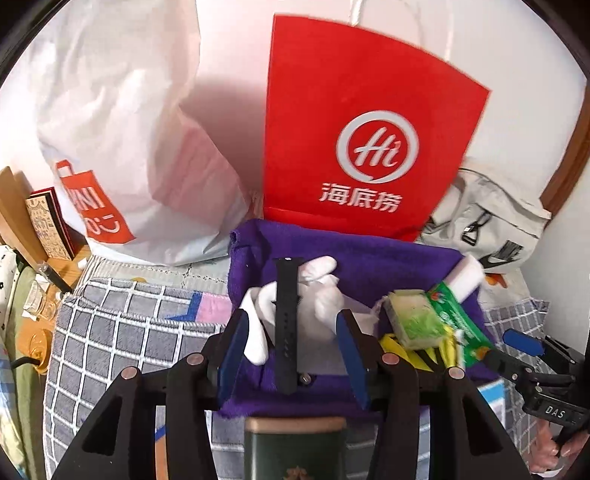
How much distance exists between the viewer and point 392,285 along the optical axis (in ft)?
0.938

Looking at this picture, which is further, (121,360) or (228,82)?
(228,82)

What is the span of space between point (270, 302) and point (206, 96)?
0.929ft

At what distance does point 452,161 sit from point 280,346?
0.884 feet

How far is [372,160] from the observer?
0.720ft

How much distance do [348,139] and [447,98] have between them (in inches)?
4.54

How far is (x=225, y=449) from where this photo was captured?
5.50 inches

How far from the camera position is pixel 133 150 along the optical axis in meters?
0.122

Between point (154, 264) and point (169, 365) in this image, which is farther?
point (154, 264)

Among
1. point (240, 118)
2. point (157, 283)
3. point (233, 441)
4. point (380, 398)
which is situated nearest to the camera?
point (380, 398)

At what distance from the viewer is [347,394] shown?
190 millimetres

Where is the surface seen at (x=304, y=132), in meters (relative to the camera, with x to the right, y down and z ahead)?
(0.010, -0.102, 0.203)

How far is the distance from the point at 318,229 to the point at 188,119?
202 millimetres

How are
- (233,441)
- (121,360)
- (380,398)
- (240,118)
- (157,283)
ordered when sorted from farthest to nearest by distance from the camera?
1. (240,118)
2. (157,283)
3. (121,360)
4. (233,441)
5. (380,398)

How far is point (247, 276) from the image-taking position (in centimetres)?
23.8

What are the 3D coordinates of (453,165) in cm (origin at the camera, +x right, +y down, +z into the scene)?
(18.3, -9.0, 21.2)

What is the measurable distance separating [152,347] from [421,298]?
311 mm

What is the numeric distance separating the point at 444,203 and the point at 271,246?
0.264m

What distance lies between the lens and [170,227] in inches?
7.64

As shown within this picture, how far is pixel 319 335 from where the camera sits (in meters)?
0.206

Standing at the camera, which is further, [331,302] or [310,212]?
[310,212]

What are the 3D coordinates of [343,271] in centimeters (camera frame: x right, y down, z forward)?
(6.2, 4.0, 29.0)

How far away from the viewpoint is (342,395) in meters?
0.189
